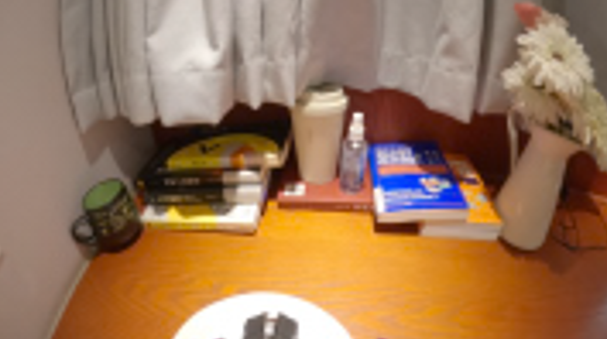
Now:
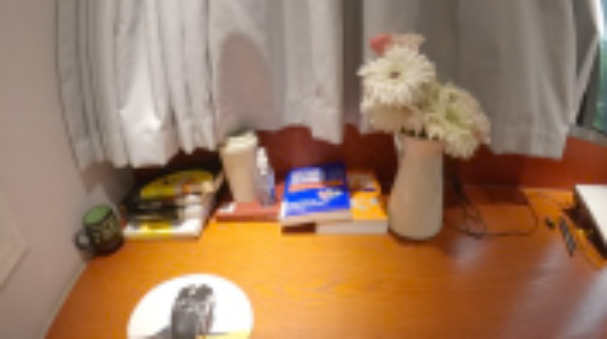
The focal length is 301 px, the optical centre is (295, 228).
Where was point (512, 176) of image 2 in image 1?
[586, 181]
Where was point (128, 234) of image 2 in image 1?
[148, 221]
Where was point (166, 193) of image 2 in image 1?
[207, 165]
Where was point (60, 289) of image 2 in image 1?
[53, 302]
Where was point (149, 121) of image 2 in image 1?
[197, 54]
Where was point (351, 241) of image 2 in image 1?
[460, 248]
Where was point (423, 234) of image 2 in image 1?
[533, 244]
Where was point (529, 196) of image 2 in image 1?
[599, 206]
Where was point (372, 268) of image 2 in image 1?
[492, 288]
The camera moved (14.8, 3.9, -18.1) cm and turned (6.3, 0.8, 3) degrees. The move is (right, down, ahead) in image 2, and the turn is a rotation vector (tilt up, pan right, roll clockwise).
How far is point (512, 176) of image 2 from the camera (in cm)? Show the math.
In image 1: (586, 181)
Lens distortion: too large to triangulate
Depth ~ 70.8 cm
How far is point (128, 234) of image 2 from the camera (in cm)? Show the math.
In image 1: (148, 221)
Lens distortion: too large to triangulate
Depth ~ 66.2 cm
